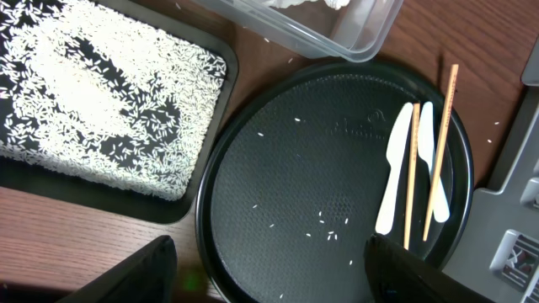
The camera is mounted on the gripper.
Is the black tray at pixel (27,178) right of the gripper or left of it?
Left.
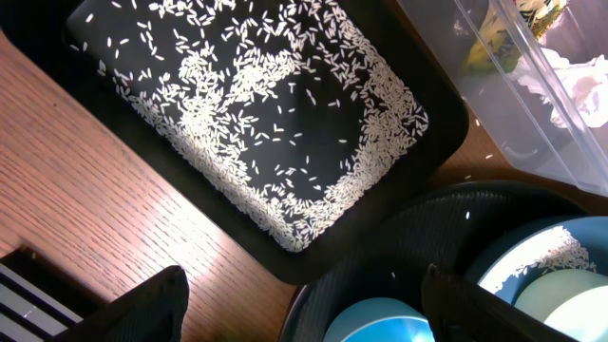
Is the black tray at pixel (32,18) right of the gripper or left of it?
Left.
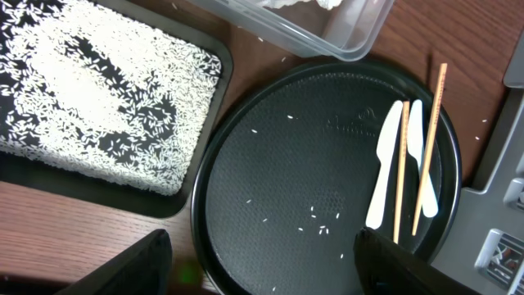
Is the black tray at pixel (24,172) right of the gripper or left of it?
Left.
